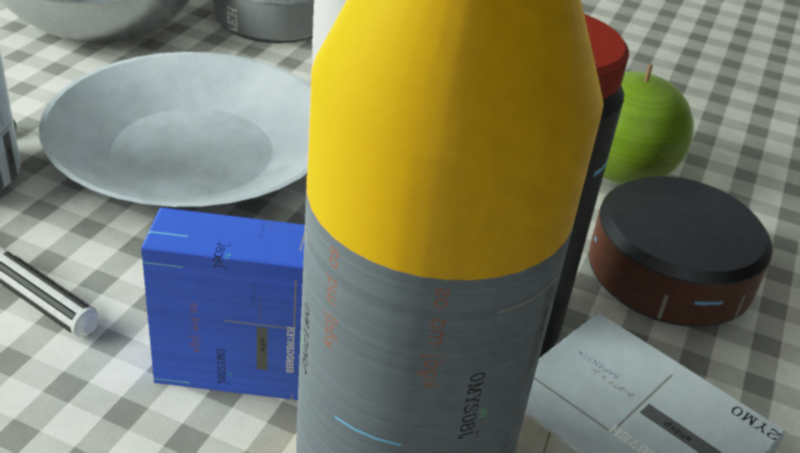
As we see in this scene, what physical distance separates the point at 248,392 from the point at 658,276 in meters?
0.195

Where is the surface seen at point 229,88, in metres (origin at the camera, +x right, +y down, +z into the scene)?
(-0.103, -0.084, 0.574)

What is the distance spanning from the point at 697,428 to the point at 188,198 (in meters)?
0.272

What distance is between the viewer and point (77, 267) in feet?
1.484

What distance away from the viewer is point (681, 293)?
443mm

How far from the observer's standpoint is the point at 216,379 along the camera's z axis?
0.395 m

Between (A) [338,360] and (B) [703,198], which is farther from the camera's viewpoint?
(B) [703,198]

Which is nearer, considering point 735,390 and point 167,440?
point 167,440

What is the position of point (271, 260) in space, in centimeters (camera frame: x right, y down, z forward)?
(-4.8, 1.3, 35.5)

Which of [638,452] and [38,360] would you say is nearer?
[638,452]

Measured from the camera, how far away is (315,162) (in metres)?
0.246

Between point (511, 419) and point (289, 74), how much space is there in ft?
1.097

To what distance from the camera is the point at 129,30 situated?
1.978ft

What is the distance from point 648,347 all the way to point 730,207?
117 mm

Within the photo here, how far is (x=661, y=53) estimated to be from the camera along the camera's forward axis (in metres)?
0.694

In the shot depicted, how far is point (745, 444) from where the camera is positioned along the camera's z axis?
14.42 inches

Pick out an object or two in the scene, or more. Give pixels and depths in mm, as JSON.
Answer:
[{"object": "box", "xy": [225, 302], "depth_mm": 368}, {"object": "can", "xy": [679, 251], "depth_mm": 448}]

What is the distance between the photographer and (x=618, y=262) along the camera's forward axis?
0.456 m
